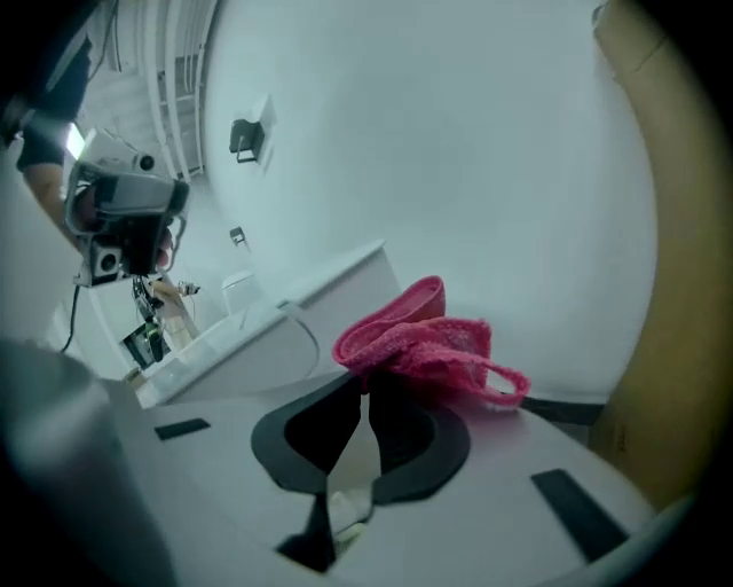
Q1. Is the distance from the camera to pixel <292, 170> smaller than the distance from the camera to pixel <389, 354>? Reply YES or NO.
A1. NO

Q2. Between pixel <290, 165> and pixel <239, 217>, what's closest to the camera?
A2. Of pixel <290, 165> and pixel <239, 217>, the camera is closer to pixel <290, 165>.

Q3. how far past pixel <389, 224> is pixel <239, 281>, depth-wise
A3. Pixel <239, 281> is farther from the camera than pixel <389, 224> by 40.1 cm.

Q4. What depth does the camera see pixel <401, 244> at?
A4. The distance from the camera to pixel <401, 244> is 32.6 cm.

